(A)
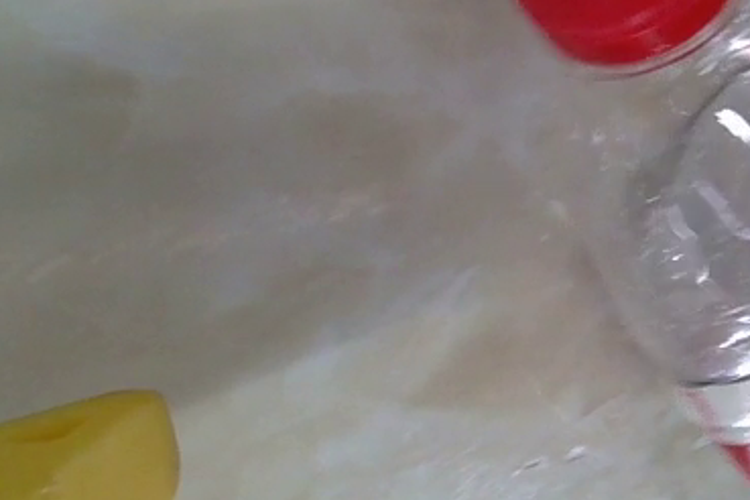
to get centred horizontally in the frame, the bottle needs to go left.
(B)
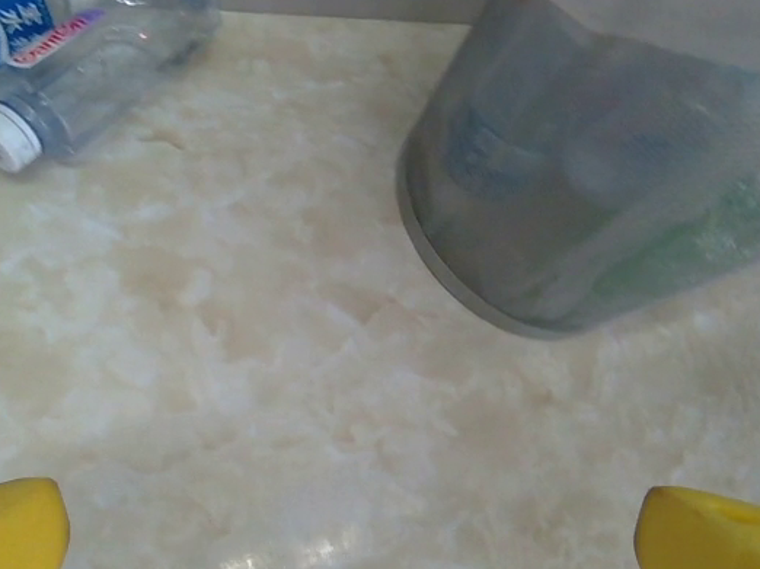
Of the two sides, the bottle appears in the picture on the left.
